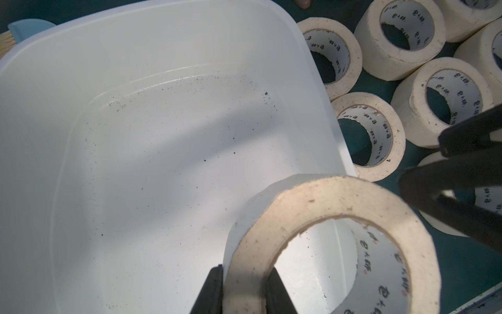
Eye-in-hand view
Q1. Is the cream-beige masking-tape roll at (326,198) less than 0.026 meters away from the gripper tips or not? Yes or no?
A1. no

